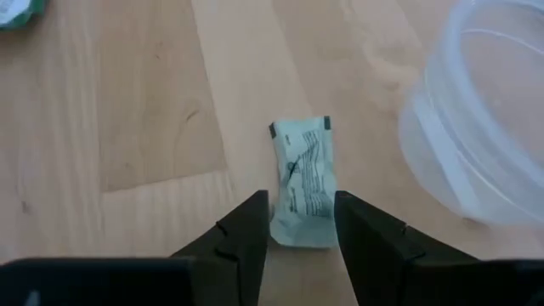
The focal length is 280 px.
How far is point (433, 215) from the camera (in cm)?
12.7
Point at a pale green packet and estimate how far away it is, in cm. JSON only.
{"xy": [303, 228], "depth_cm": 10.7}
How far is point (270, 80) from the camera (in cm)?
13.7
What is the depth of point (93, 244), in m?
0.09
